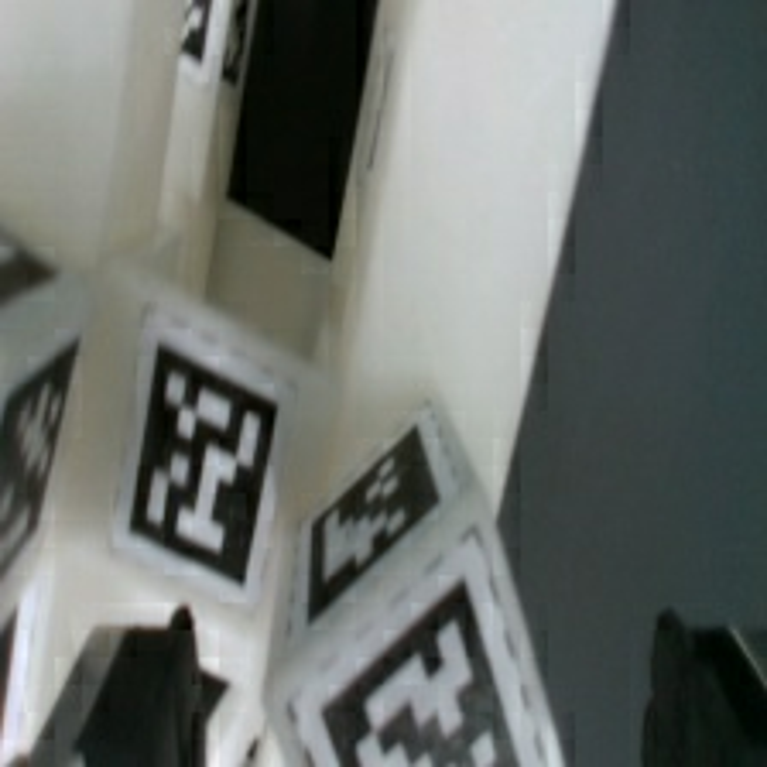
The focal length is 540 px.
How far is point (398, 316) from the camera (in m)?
0.088
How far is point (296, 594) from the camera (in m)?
0.074
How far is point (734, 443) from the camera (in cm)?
21.5
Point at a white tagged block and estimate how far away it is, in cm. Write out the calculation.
Position in the image: (196, 501)
Edges: (130, 440), (275, 465)
Span in pixels = √((275 - 130)² + (465 - 440)²) = 147 px
True span ≈ 2.3 cm
Depth = focal length · true span / span in pixels = 540 · 2.3 / 147 = 8.4 cm
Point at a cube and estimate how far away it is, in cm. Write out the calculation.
Position in the image: (422, 652)
Edges: (289, 645), (513, 582)
Span in pixels = √((513 - 289)² + (645 - 582)²) = 233 px
True span ≈ 2.7 cm
Depth = focal length · true span / span in pixels = 540 · 2.7 / 233 = 6.3 cm
